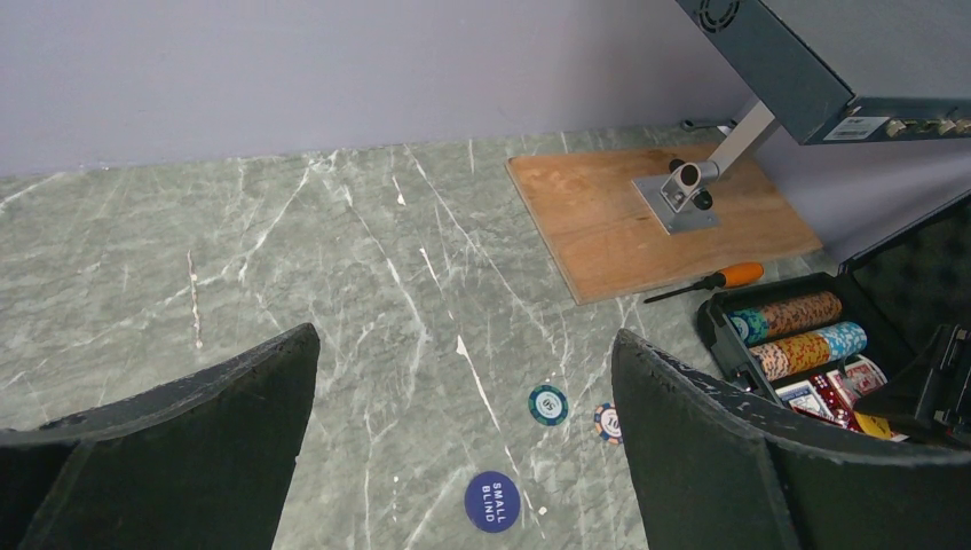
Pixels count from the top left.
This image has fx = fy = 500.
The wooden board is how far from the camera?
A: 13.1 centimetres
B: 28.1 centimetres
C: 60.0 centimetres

C: 60.0 centimetres

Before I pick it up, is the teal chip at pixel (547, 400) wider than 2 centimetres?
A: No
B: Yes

B: Yes

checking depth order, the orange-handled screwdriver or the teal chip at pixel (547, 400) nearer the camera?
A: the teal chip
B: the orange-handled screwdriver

A: the teal chip

